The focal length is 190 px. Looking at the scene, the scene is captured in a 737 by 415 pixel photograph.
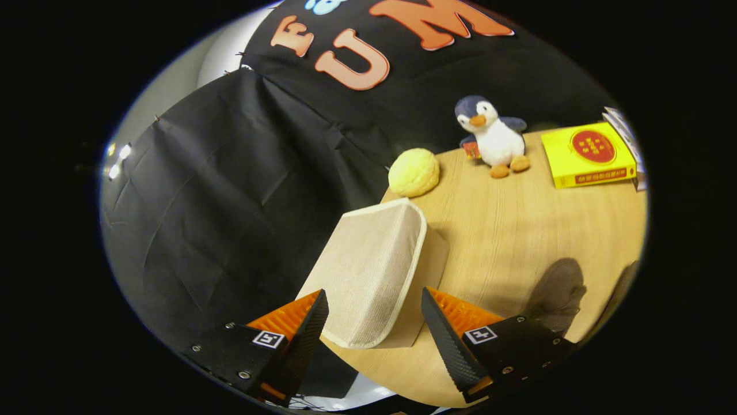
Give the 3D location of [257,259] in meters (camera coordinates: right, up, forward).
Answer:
(-0.557, -0.244, 0.758)

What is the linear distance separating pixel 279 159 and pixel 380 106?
601 mm

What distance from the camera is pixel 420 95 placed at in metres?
0.607

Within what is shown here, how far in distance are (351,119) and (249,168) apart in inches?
24.98

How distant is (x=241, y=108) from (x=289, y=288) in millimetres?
1226

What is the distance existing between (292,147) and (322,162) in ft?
0.681

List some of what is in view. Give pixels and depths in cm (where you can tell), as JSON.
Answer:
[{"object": "plush penguin", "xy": [494, 137], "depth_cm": 32.1}, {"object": "bumpy yellow ball", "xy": [413, 172], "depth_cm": 53.4}, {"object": "beige woven-fabric storage box", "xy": [368, 271]}, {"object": "yellow flat box", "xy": [587, 154]}, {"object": "light wooden worktop", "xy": [518, 230], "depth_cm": 24.5}, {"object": "grey shoe", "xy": [557, 294]}]

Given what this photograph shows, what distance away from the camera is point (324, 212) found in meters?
1.033

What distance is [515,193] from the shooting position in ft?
0.945

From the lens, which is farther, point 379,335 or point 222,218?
point 222,218

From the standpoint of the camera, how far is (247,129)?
0.778 metres

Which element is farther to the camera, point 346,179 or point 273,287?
point 346,179

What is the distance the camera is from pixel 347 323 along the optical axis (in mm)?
213

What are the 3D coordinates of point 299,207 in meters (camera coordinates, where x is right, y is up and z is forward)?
(-0.390, 0.044, 0.933)

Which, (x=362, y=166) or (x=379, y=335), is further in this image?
(x=362, y=166)

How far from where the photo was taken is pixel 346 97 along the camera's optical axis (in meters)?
0.792

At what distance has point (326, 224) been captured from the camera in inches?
40.33

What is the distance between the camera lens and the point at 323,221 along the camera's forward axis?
1015 mm
